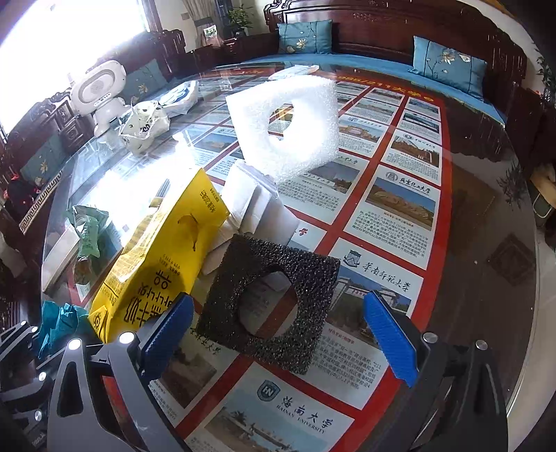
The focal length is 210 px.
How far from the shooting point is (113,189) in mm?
259

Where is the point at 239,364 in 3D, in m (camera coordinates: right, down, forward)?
(-0.022, 0.079, 0.110)

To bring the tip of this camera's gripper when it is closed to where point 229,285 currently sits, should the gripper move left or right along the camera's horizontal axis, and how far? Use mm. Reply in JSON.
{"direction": "left", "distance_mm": 28}

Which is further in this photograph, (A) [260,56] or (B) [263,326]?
(A) [260,56]

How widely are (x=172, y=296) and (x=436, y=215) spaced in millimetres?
212

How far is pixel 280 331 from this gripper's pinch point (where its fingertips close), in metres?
0.025

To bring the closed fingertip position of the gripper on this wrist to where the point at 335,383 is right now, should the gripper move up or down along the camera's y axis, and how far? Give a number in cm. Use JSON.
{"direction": "down", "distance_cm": 4.8}

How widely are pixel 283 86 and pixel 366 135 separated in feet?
0.456

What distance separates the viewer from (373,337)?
0.107m

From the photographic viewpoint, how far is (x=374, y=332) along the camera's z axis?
0.306 feet

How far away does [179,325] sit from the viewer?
91mm

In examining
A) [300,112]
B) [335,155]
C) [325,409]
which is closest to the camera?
[325,409]

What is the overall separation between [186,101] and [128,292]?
43.2cm

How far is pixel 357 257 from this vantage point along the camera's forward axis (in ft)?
0.460

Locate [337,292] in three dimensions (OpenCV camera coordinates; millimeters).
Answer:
(38, 37, 128)

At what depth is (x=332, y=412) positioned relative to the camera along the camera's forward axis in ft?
0.280

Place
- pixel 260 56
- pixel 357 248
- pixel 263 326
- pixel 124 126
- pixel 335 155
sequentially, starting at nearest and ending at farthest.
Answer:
pixel 263 326, pixel 357 248, pixel 335 155, pixel 124 126, pixel 260 56

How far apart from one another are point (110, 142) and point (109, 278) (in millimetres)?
607

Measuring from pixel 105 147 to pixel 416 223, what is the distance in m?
0.721

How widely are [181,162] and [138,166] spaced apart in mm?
99

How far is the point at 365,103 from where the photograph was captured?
29.5cm

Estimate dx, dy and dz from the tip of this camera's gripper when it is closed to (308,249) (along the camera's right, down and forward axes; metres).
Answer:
(0.021, -0.026, 0.021)

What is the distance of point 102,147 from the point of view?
44.5 centimetres

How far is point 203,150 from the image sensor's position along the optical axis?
0.856 ft

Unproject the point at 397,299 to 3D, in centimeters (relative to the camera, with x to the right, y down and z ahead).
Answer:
(7.8, 4.3, 11.8)

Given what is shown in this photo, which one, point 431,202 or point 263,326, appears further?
point 431,202
